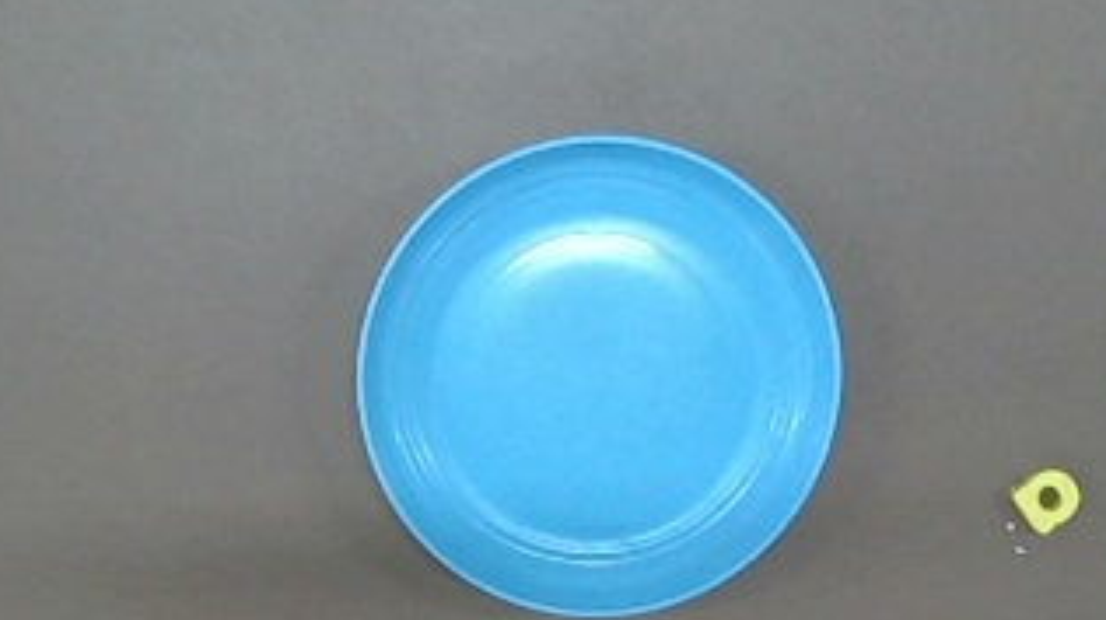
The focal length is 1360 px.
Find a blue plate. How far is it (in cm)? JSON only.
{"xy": [600, 369], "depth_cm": 57.0}
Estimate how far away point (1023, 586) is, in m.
0.597
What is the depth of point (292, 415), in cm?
58.0
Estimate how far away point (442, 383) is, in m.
0.568
